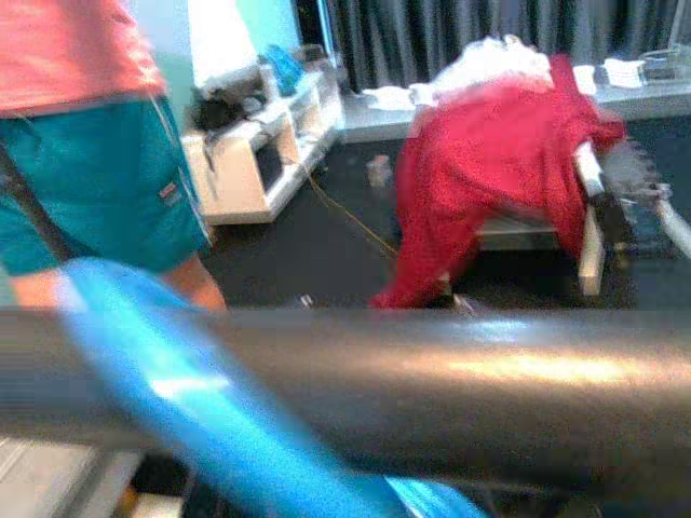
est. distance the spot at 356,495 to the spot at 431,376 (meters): 0.039
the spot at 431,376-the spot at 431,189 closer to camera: spot at 431,376
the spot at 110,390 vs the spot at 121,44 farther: spot at 121,44
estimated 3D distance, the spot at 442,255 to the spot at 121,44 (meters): 0.835
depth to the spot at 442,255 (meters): 1.138
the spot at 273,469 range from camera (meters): 0.114
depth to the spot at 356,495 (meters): 0.118
